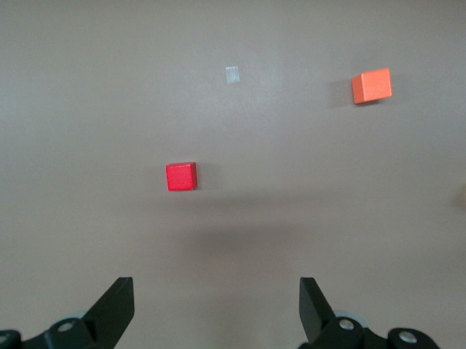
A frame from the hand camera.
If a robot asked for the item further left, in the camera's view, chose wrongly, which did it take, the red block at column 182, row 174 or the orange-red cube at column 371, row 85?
the orange-red cube

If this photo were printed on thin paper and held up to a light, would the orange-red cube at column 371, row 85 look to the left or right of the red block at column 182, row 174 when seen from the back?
left

